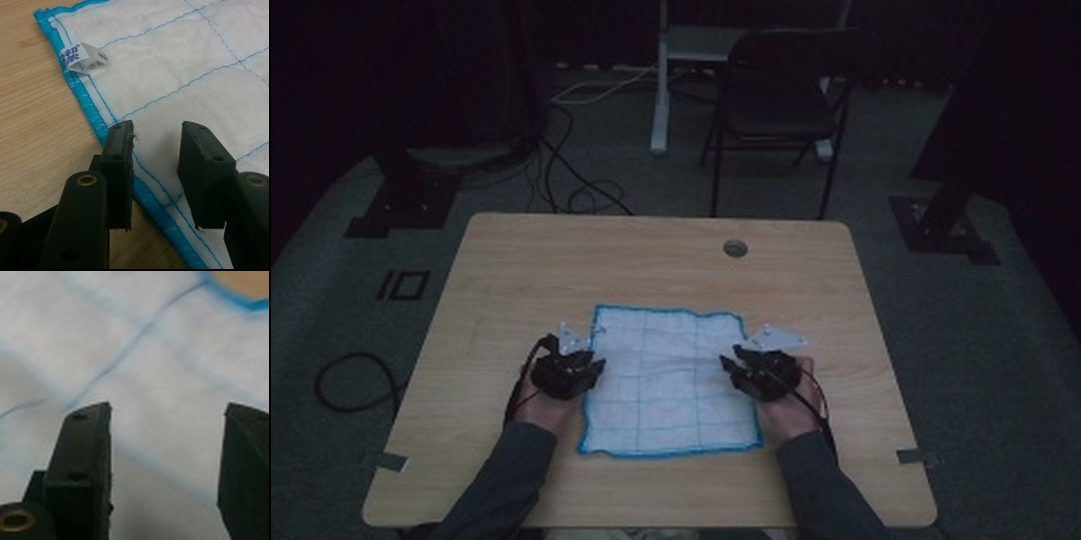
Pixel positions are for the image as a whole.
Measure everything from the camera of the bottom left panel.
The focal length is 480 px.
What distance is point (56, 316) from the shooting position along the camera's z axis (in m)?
0.199

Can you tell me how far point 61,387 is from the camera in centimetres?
17.8

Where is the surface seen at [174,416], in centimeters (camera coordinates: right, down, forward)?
(1.4, 0.4, 17.3)

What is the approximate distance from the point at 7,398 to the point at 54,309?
49 mm

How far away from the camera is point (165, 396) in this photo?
17.8 centimetres

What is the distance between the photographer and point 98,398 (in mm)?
175

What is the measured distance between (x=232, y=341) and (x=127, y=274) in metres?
0.057

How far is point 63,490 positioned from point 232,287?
166mm

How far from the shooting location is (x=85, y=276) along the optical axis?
21.5cm

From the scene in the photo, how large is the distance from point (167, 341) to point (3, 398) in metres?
0.068

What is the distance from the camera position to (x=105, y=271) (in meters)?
0.217

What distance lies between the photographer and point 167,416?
173 millimetres

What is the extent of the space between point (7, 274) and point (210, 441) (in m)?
0.116

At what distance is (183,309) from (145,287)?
0.80 inches

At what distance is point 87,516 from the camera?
73 mm

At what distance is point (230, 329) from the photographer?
0.658ft

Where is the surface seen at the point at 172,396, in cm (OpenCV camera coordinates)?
(1.4, -0.3, 17.8)

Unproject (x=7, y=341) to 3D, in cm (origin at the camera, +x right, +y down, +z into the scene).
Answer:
(-5.0, -2.5, 18.9)
